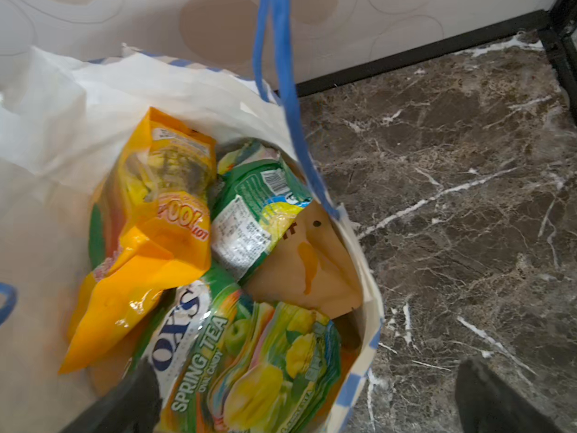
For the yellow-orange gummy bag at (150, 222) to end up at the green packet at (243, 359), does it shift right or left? right
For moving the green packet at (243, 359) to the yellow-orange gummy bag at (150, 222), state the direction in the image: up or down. up
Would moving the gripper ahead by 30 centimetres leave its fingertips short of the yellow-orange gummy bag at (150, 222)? no
